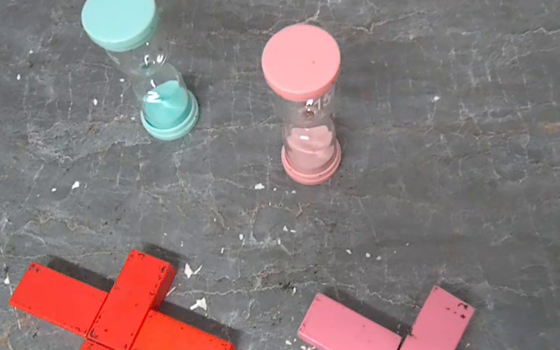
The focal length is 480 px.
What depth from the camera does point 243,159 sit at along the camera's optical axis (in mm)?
372

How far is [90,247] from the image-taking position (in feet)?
1.163

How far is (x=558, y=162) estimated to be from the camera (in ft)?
1.104

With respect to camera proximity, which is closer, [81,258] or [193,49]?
[81,258]

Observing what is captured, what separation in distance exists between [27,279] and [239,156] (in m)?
0.162

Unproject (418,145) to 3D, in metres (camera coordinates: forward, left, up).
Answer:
(0.358, -0.104, 0.019)

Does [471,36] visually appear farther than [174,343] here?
Yes

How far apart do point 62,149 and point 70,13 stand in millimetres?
129

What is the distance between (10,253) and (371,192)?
0.258m

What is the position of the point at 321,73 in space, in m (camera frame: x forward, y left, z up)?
(0.275, -0.024, 0.050)

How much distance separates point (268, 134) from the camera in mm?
380

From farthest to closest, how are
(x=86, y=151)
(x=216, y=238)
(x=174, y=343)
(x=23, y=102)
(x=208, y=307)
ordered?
(x=23, y=102)
(x=86, y=151)
(x=216, y=238)
(x=208, y=307)
(x=174, y=343)

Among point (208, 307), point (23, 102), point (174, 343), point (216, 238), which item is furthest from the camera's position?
point (23, 102)

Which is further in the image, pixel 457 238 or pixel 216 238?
pixel 216 238

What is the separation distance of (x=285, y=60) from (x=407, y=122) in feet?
0.424

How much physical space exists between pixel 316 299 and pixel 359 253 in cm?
4.7

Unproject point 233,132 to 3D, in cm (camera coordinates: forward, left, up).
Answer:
(38.4, 3.4, 2.8)

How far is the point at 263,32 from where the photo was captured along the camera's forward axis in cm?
42.7

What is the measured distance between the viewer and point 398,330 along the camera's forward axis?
298mm

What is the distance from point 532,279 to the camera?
300 mm

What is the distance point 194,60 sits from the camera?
1.380 ft

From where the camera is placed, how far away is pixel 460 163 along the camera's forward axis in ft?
1.137

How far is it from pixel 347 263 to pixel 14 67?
31.7 cm
